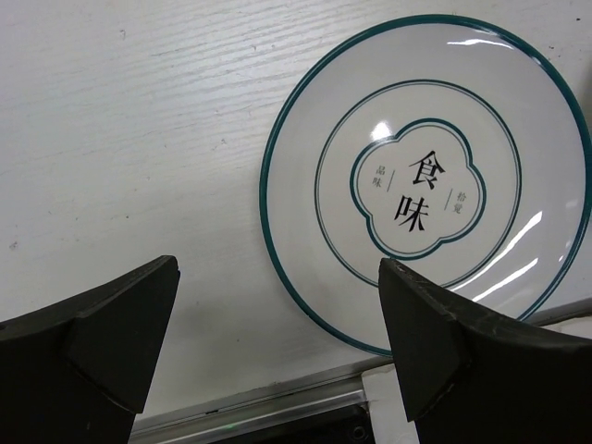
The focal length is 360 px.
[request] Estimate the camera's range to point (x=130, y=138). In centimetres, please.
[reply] Roughly 21.7 centimetres from the viewpoint.
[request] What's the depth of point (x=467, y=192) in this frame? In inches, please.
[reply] Roughly 9.2 inches.
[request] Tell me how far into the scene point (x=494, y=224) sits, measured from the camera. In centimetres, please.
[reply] It's roughly 23.9 centimetres from the lens.
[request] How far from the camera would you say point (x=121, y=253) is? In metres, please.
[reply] Looks like 0.226 metres.
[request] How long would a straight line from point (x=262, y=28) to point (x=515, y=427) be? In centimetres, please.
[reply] The distance is about 22.0 centimetres.
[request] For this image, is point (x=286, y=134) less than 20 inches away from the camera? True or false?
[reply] True
